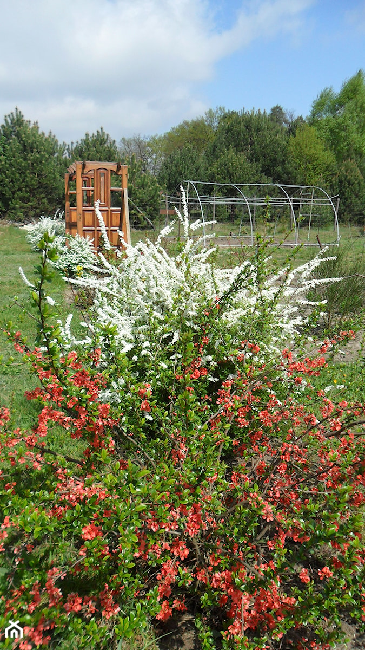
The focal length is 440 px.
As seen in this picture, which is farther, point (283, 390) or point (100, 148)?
point (100, 148)

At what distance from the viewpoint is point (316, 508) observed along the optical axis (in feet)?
5.23

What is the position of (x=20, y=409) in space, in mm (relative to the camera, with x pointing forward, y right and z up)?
(3252, -1193, -625)

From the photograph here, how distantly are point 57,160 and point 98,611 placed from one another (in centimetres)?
1824

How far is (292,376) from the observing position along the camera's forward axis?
2332 millimetres

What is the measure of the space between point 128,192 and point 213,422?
15.8m

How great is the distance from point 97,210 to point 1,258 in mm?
5825

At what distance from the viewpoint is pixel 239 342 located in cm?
268

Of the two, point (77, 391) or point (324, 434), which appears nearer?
point (77, 391)

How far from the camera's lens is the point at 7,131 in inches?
663

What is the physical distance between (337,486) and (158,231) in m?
11.8

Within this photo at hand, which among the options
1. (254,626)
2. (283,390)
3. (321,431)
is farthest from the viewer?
(283,390)

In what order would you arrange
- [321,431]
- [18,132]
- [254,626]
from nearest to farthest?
[254,626] → [321,431] → [18,132]

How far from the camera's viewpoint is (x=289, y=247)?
1337 cm

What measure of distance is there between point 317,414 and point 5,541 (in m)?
2.21

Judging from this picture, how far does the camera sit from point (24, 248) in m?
11.2

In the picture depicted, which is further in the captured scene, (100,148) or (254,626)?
(100,148)

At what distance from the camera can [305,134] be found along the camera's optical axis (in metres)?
25.5

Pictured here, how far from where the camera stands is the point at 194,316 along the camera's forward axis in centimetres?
281

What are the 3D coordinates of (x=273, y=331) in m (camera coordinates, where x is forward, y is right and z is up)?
(3.03, 0.63, -0.05)

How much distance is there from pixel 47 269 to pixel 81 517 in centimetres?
87

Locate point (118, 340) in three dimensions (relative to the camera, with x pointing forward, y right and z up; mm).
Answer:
(2680, -388, -97)

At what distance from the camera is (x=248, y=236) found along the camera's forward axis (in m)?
16.2
